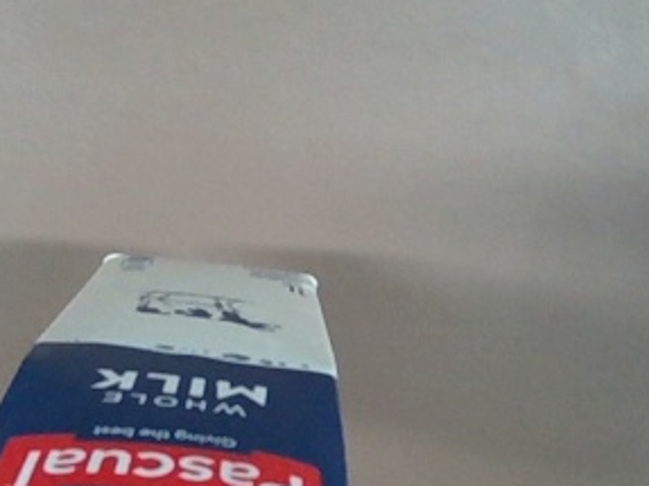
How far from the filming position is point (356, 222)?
431 millimetres

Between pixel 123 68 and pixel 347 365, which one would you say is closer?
pixel 123 68

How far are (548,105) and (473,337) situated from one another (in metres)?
0.12

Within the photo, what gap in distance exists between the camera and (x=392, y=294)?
1.445 feet

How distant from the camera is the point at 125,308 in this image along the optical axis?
0.22 metres

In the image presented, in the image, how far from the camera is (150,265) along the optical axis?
0.26 meters

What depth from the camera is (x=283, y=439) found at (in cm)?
16.7

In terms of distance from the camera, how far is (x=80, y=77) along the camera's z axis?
0.40 meters

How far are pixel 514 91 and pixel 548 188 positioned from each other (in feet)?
0.16

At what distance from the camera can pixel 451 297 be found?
0.45 m

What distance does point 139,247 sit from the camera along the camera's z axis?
417 mm

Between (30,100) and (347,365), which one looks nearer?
(30,100)

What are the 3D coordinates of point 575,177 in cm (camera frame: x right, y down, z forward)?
(11.8, -3.0, 44.3)

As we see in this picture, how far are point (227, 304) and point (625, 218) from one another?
274mm

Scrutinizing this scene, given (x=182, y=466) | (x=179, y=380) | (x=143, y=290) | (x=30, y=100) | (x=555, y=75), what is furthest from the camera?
(x=555, y=75)

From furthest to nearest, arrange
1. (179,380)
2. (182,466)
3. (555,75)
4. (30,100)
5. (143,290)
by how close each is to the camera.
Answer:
(555,75) > (30,100) > (143,290) > (179,380) > (182,466)

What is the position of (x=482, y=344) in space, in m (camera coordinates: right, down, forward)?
(0.078, 0.052, 0.452)

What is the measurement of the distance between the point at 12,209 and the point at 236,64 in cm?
12.5

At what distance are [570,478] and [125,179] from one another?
0.28m

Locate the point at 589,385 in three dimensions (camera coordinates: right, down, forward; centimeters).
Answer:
(13.4, 7.4, 46.5)

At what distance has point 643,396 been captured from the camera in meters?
0.47

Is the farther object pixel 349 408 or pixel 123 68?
pixel 349 408

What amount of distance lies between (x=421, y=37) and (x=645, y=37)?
0.10m
